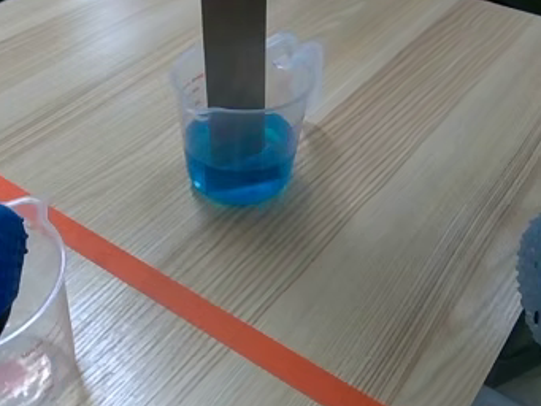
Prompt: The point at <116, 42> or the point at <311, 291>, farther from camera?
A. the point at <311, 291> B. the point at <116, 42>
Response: B

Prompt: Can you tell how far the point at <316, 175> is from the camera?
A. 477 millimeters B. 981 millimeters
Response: A

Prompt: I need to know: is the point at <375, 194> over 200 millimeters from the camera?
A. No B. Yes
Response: B

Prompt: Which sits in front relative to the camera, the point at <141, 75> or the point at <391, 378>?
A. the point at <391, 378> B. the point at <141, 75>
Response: A

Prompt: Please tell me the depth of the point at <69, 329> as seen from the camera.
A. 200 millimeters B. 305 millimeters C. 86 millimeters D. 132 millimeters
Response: B

